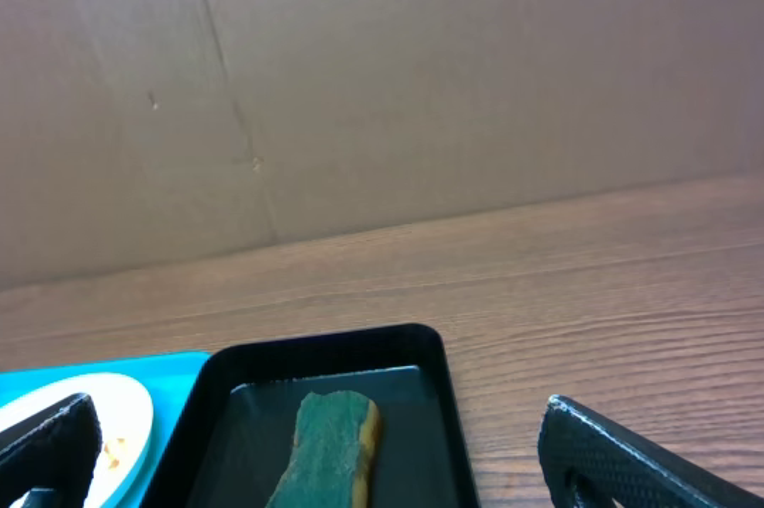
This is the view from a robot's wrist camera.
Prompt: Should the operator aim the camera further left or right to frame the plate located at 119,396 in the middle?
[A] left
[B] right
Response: [A] left

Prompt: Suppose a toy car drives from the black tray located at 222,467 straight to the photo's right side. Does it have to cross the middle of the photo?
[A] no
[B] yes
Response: [B] yes

